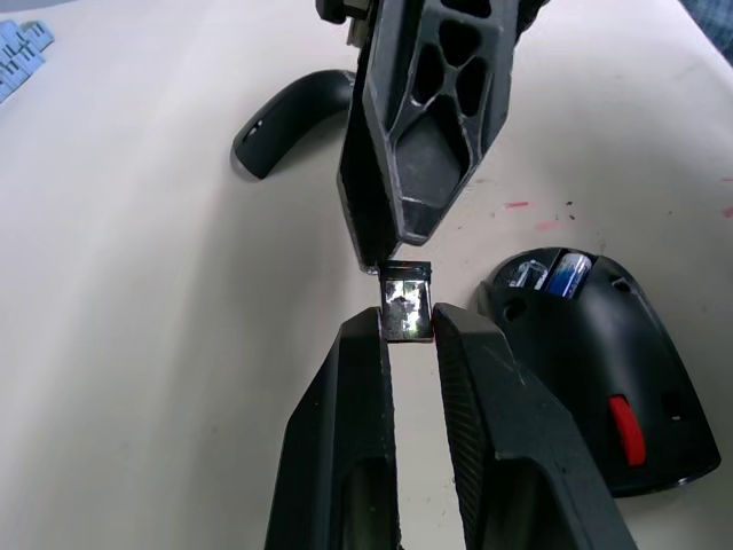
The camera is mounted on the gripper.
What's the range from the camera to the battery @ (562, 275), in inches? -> 7.0 in
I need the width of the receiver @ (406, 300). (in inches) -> 0.4 in
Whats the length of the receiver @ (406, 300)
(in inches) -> 0.7 in
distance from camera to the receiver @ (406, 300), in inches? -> 4.0 in
